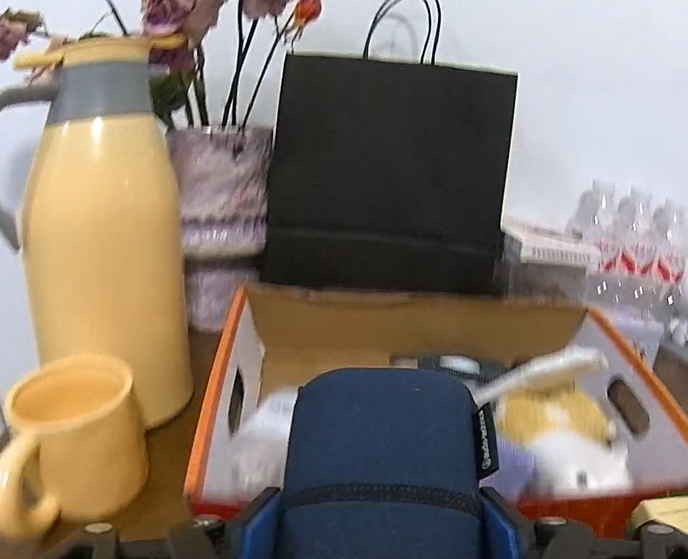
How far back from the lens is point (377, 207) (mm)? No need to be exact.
534 millimetres
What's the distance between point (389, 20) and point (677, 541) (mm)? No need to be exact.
635 millimetres
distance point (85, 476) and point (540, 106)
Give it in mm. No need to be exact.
640 millimetres
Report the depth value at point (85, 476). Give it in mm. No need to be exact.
261 millimetres
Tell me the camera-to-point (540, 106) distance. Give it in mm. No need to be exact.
593 millimetres
